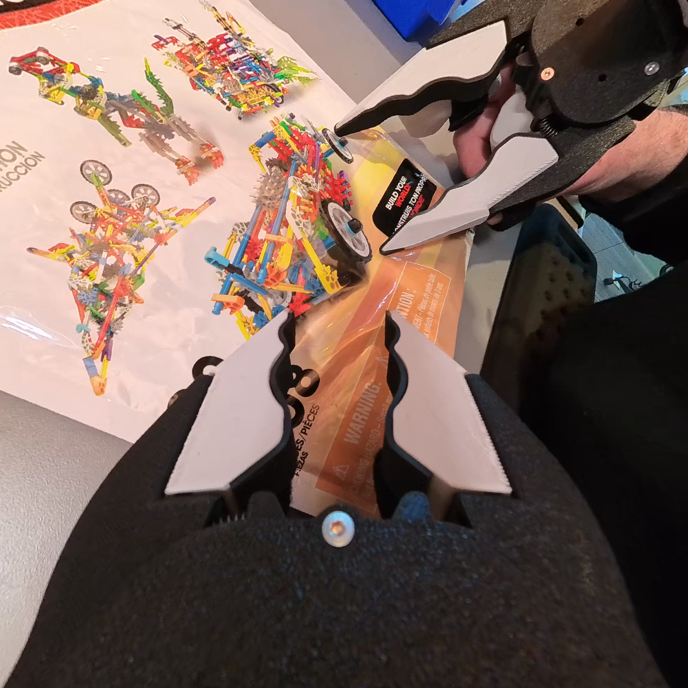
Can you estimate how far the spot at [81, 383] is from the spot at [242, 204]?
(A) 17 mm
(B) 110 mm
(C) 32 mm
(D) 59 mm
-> B
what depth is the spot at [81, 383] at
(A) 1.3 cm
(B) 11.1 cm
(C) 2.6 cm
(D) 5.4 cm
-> B
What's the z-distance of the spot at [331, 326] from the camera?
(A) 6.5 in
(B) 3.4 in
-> A
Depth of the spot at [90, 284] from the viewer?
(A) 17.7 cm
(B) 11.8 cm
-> B
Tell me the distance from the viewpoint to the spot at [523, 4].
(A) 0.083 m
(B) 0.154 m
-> B
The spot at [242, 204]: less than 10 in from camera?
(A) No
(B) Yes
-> B
